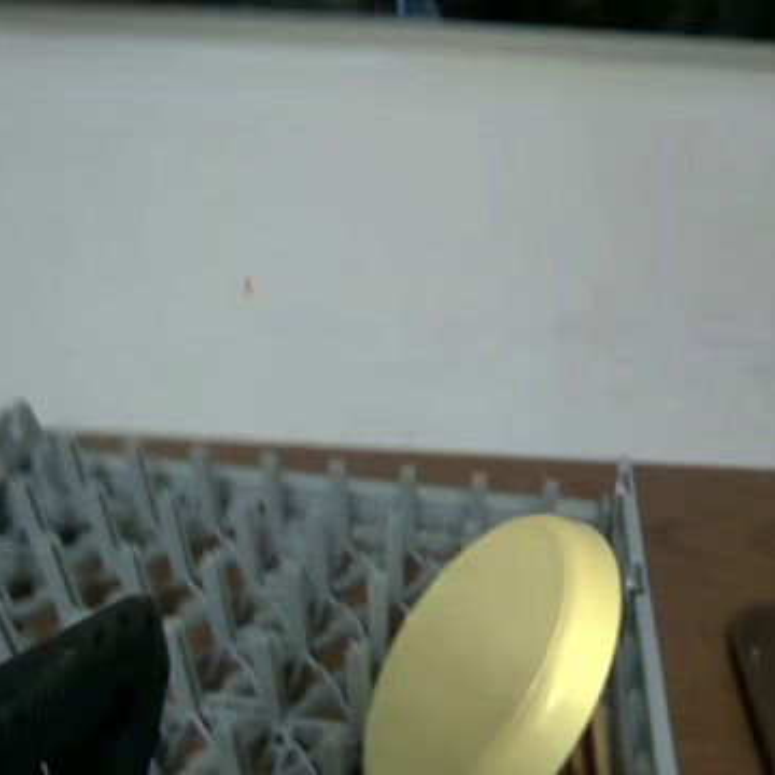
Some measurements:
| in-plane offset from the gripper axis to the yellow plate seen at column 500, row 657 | Right by 0.008 m, then down by 0.188 m |
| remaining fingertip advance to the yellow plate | 0.171 m |
